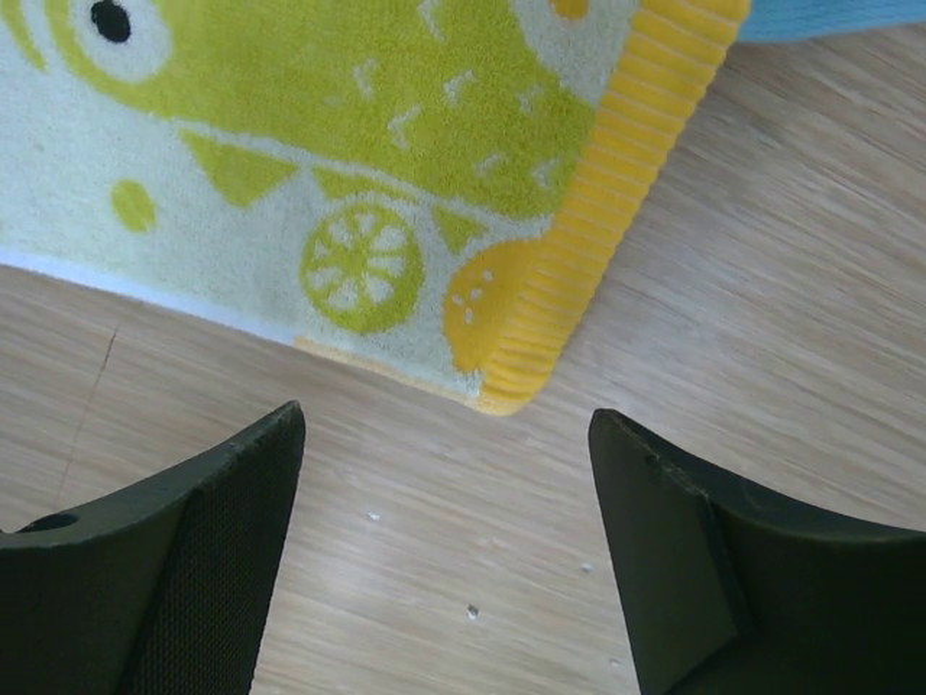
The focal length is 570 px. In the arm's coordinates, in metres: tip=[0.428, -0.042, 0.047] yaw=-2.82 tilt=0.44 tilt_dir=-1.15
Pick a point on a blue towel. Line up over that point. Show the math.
Blue towel: pixel (776, 20)
Going straight down, the gripper lands at: (455, 384)
Error right in the image: about 0.064 m
Error up in the image: about 0.092 m
Image right, in the arm's axes = (cos(yaw), sin(yaw)) = (cos(-2.82), sin(-2.82)) = (-0.949, -0.316)
Image up, in the arm's axes = (-sin(yaw), cos(yaw)) = (0.316, -0.949)
Move = error right * image right + error up * image up = 0.064 * (-0.949, -0.316) + 0.092 * (0.316, -0.949) = (-0.032, -0.108) m
Goal = tip + move = (0.428, -0.042) + (-0.032, -0.108) = (0.396, -0.150) m
Length of the move = sqrt((-0.032)^2 + (-0.108)^2) = 0.113 m
Already lined up (within 0.02 m)? 0.113 >= 0.02, so no
